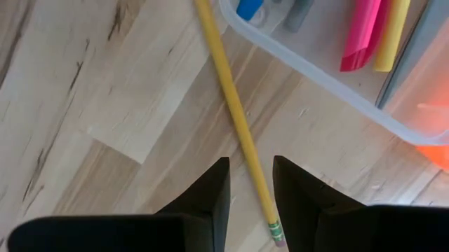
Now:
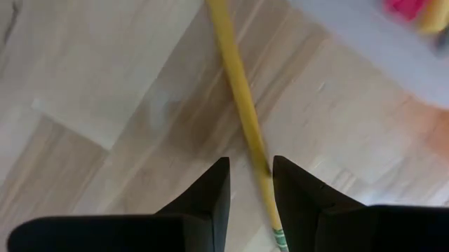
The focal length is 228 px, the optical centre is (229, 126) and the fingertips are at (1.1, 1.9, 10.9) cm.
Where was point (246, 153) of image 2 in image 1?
[244, 164]
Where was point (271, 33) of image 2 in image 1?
[261, 74]
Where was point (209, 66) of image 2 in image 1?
[215, 99]
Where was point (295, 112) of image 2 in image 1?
[281, 132]
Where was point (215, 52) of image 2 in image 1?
[219, 90]
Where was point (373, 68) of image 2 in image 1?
[340, 100]
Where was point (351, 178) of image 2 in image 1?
[330, 182]
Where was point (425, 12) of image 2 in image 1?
[375, 58]
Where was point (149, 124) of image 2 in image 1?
[170, 144]
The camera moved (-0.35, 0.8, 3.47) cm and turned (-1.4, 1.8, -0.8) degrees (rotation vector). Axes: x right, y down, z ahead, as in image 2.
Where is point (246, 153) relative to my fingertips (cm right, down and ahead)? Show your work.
Same point in image 1: (244, 164)
Lens distortion: small, but the shift is too small to rely on once the turn is undone
Estimated depth ≈ 11.5 cm
Right of the camera = (x - centre x) · depth / focal length = (246 - 229) · 11.5 / 228 = 0.9 cm
Down from the camera = (y - centre y) · depth / focal length = (153 - 126) · 11.5 / 228 = 1.4 cm
Offset = (right, down, depth) - fingertips = (0.9, 1.4, 11.5) - (1.1, 1.9, 10.9) = (-0.2, -0.5, 0.6) cm
Is that point where the fingertips would close? maybe
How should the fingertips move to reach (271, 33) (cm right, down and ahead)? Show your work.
Same point in image 1: (261, 74)
Lens distortion: small
Corrected for the turn = (261, 74) rotated by (1.4, -1.8, 0.8) degrees = (255, 69)
Shift in y = 69 - 33 = 36 px
Pixels from centre = 69 - 126 = -57 px
Depth = (focal length · move down - pixels from centre · move ahead) / shift = (228 · 0.8 - (-57) · 3.47) / 36 = (182.4 - (-197.79)) / 36 = 380.19 / 36 = 10.6 cm
Right of the camera = (x - centre x) · depth / focal length = (271 - 229) · 10.6 / 228 = 2.0 cm
Down from the camera = (y - centre y) · depth / focal length = (33 - 126) · 10.6 / 228 = -4.3 cm
Offset = (right, down, depth) - fingertips = (2.0, -4.3, 10.6) - (1.1, 1.9, 10.9) = (0.9, -6.2, -0.3) cm
Is that point where the fingertips would close? no
